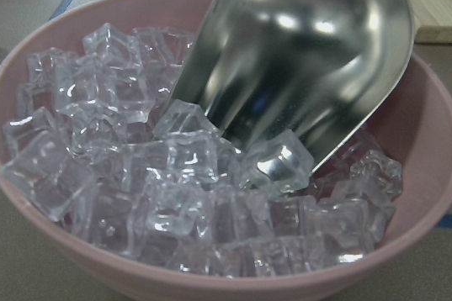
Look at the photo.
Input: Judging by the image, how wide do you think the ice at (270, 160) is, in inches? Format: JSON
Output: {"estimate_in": 1.4}
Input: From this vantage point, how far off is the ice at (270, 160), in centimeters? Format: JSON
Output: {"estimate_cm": 17.8}
